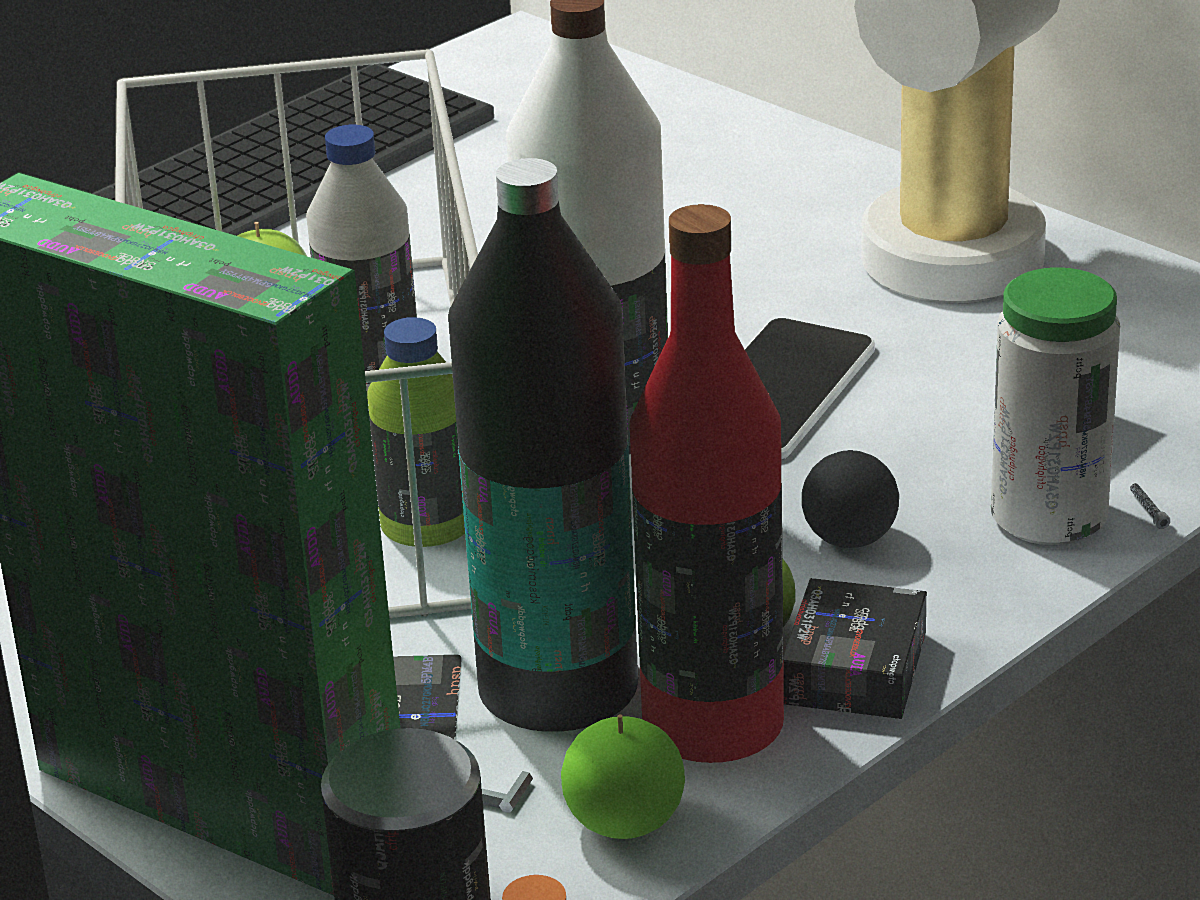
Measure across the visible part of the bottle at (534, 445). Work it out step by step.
Physical span: about 8.6 cm
Edge pixels: (459, 451), (627, 438)
Span in pixels = sqrt((627 - 459)^2 + (451 - 438)^2) = 169 px
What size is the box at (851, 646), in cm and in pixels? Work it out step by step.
Physical span: about 7.0 cm
Edge pixels: (789, 639), (919, 655)
Span in pixels = sqrt((919 - 789)^2 + (655 - 639)^2) = 131 px
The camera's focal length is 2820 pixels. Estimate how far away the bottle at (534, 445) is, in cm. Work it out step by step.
Depth = focal length * physical span / span in pixels = 2820 * 8.6 / 169 = 143.5 cm
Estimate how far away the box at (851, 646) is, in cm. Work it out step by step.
Depth = focal length * physical span / span in pixels = 2820 * 7.0 / 131 = 150.7 cm
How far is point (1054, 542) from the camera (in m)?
1.63
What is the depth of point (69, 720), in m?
1.46
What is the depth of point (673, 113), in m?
2.15
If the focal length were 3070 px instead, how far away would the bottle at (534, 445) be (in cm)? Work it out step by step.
Depth = focal length * physical span / span in pixels = 3070 * 8.6 / 169 = 156.2 cm
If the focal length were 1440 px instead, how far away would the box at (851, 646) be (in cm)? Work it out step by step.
Depth = focal length * physical span / span in pixels = 1440 * 7.0 / 131 = 76.9 cm
